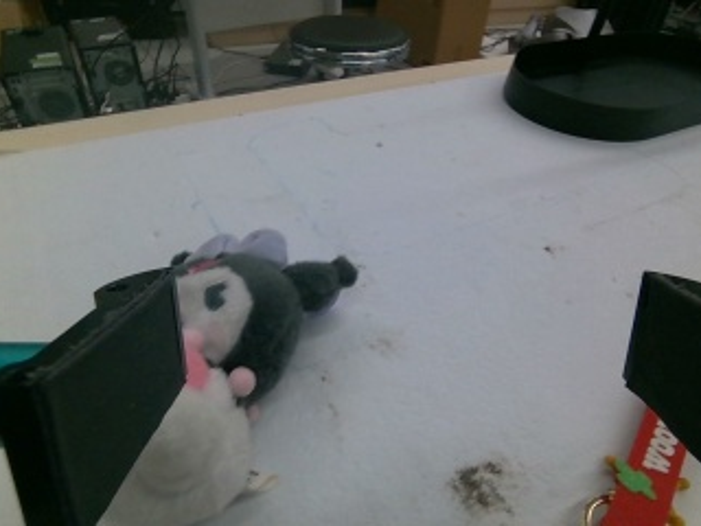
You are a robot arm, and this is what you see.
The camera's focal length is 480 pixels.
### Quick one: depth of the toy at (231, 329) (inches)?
around 6.4 in

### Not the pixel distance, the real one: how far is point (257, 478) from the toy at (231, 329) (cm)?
around 5.7 cm

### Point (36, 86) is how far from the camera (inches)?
around 48.2 in

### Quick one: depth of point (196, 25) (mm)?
around 1610 mm

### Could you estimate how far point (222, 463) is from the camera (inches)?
around 5.8 in

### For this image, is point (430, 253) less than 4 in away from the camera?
no

